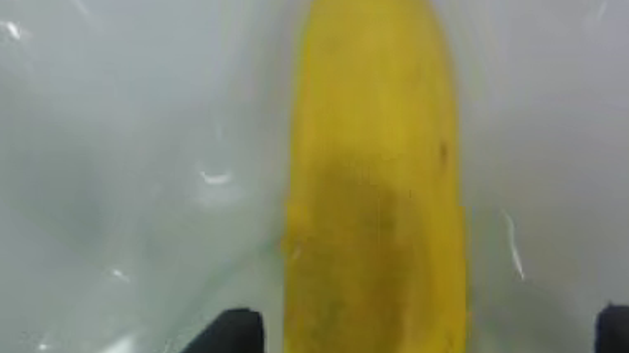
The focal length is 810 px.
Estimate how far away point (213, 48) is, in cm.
17.9
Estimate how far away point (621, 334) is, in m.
0.107
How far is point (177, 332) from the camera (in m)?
0.196
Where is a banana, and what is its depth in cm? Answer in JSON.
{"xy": [375, 263], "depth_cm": 15.9}
